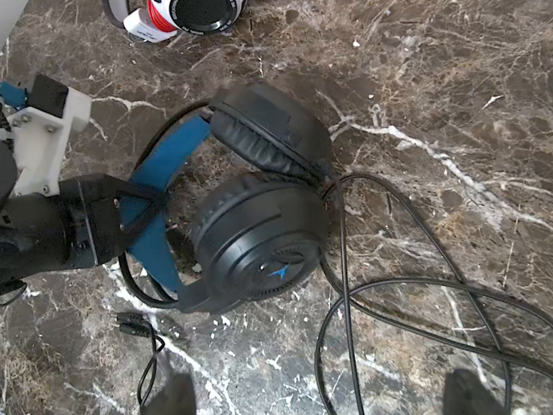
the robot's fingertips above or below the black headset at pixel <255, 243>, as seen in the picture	below
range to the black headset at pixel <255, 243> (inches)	10
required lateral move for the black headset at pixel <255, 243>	left
